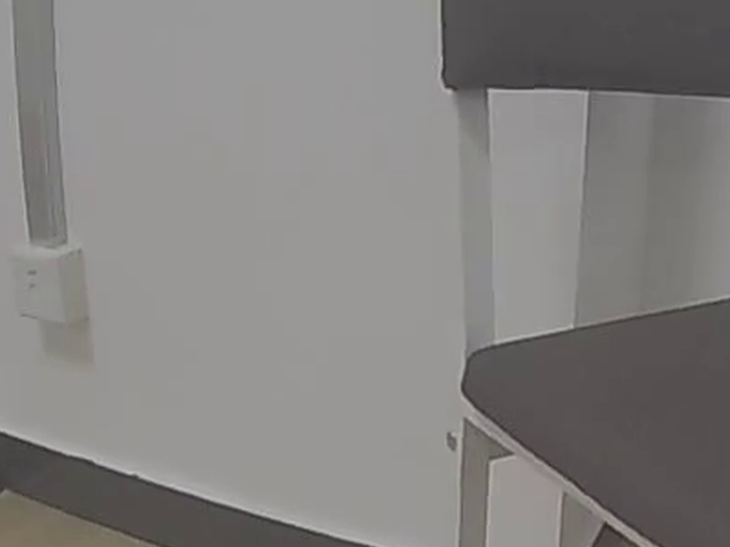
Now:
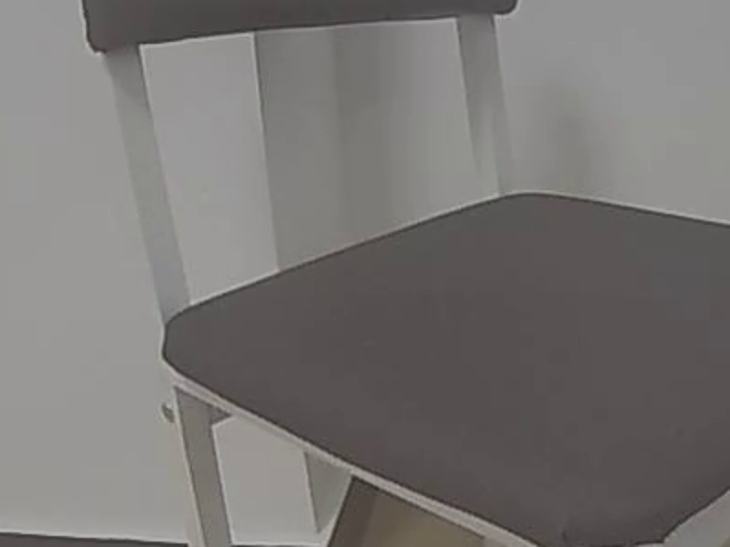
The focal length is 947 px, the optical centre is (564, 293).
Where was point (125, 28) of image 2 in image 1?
[479, 71]
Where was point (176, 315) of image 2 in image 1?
[479, 350]
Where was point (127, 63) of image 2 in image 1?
[474, 103]
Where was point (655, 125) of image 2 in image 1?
out of view
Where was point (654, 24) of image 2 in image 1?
out of view
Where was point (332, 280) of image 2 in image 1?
[635, 344]
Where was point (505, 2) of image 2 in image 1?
out of view
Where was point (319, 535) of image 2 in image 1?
out of view
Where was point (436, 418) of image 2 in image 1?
out of view
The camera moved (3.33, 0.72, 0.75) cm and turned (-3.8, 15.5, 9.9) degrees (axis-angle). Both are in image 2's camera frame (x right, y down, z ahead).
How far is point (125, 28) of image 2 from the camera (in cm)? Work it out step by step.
In image 1: (479, 71)
Lens distortion: too large to triangulate
Estimated depth: about 52.5 cm
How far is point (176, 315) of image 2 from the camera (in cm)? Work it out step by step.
In image 1: (479, 350)
Lens distortion: too large to triangulate
Estimated depth: about 58.9 cm
